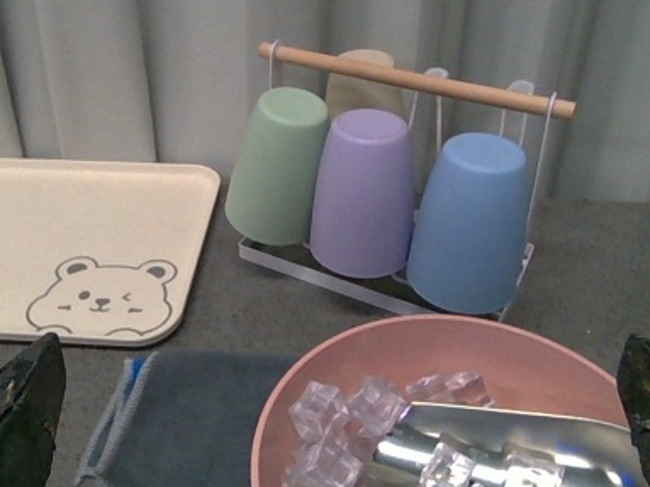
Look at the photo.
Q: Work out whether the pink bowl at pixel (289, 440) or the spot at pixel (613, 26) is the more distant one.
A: spot at pixel (613, 26)
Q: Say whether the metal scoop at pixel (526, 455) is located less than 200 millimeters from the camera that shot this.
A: No.
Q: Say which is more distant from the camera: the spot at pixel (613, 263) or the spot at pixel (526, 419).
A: spot at pixel (613, 263)
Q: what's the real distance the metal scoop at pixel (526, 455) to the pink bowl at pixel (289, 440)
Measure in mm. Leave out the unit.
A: 113
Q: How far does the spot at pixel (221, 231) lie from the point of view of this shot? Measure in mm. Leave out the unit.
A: 633
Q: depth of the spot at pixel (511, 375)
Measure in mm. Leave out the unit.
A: 394
